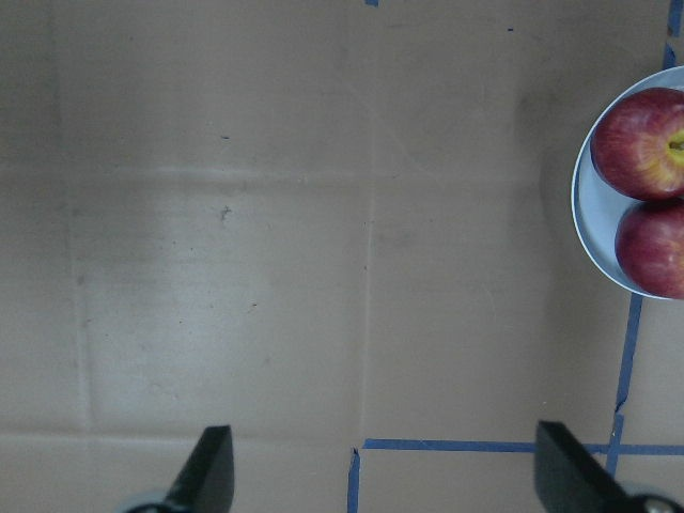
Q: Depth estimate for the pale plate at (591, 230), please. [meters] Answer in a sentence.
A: The pale plate at (591, 230) appears at a camera distance of 0.40 meters.
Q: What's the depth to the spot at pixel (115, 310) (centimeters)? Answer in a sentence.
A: Looking through the camera, the spot at pixel (115, 310) is about 42 centimeters away.
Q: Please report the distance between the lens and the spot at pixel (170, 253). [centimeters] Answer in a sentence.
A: In this image, the depth of the spot at pixel (170, 253) is roughly 41 centimeters.
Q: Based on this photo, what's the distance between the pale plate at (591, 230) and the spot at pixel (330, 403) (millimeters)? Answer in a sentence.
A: The Euclidean distance from the pale plate at (591, 230) to the spot at pixel (330, 403) measures 262 millimeters.
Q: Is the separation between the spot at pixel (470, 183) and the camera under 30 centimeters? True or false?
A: False.
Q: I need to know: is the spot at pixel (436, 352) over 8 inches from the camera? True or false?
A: True.
